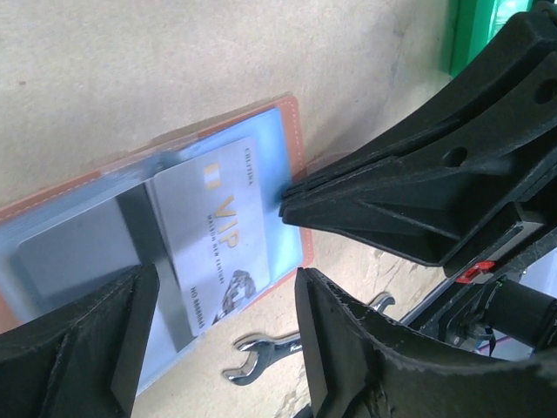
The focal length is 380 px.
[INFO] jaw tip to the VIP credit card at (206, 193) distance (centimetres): 3.6
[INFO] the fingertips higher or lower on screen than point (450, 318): higher
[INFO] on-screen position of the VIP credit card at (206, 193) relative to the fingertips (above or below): above
